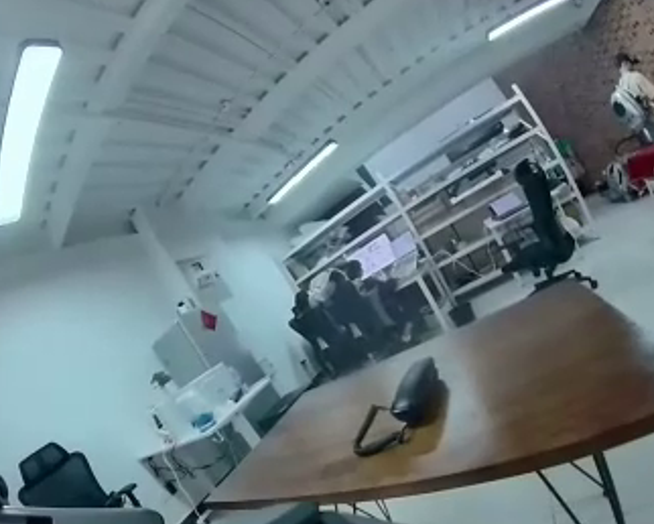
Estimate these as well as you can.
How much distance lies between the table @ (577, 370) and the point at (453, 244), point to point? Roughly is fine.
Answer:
12 feet.
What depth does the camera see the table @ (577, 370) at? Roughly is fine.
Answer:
1 foot.
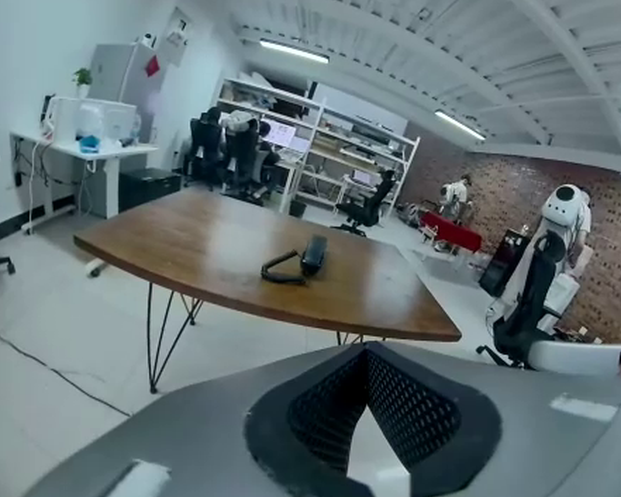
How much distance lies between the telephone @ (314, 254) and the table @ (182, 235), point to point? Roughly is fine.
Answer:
1 foot.
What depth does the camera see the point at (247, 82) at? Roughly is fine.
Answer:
10 feet.
